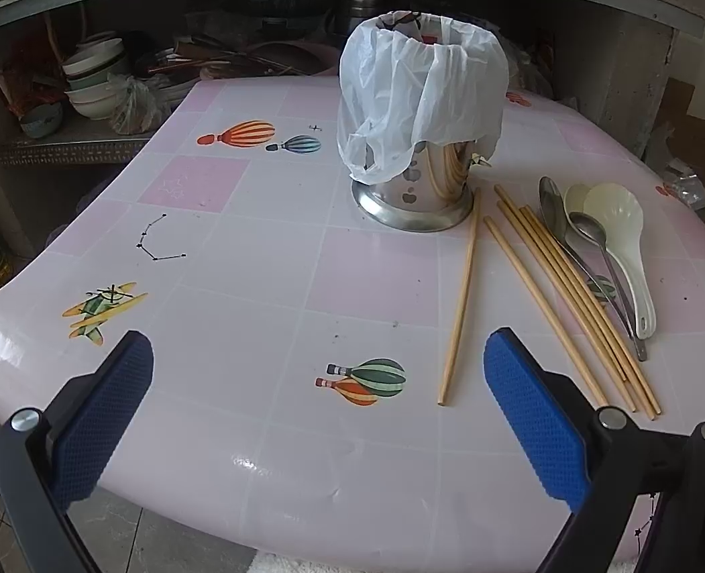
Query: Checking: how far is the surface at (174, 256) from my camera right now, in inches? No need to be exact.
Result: The camera is 13in from the surface at (174, 256).
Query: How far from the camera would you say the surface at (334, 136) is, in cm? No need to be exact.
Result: The surface at (334, 136) sits about 47cm away.
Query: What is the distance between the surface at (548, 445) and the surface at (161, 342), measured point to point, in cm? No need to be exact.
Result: My estimate is 25cm.
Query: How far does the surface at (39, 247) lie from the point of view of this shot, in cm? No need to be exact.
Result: Maybe 92cm.
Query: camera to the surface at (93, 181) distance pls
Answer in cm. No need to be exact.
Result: Close to 107cm.
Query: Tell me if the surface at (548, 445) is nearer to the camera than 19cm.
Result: Yes.
